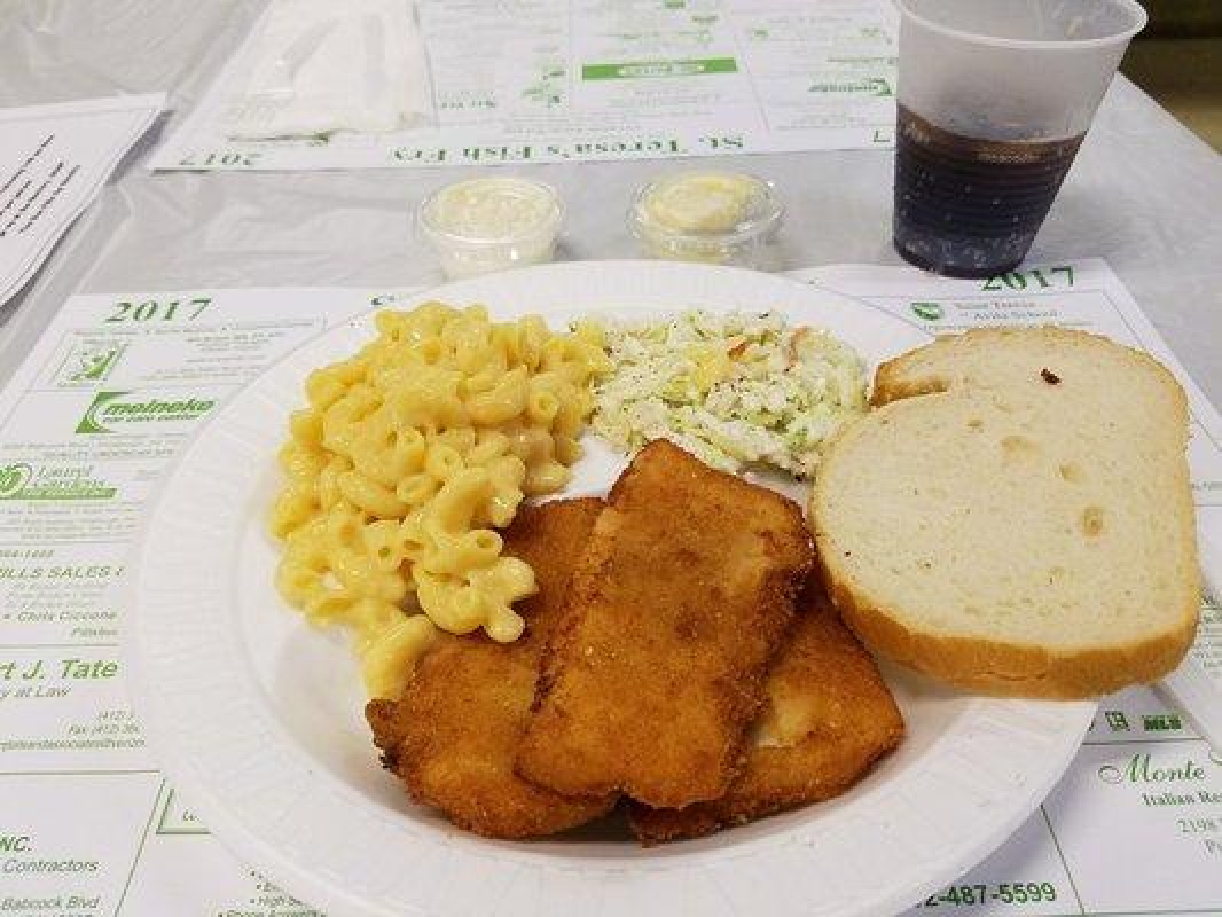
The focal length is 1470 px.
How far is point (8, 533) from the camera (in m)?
0.455
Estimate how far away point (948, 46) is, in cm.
49.5
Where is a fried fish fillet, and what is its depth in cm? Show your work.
Location: (666, 633)
Edge pixels: (601, 794), (730, 477)
Span in the image = √((730 − 601)² + (794 − 477)²) = 342 px
Actual span ≈ 8.5 cm
Distance = focal length × actual span / span in the image = 1470 × 8.5 / 342 = 36.5 cm
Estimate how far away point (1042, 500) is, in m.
0.399
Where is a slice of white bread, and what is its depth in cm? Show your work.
Location: (1014, 516)
Edge pixels: (826, 452), (1197, 581)
Span in the image = √((1197 − 826)² + (581 − 452)²) = 393 px
Actual span ≈ 10.7 cm
Distance = focal length × actual span / span in the image = 1470 × 10.7 / 393 = 40.0 cm
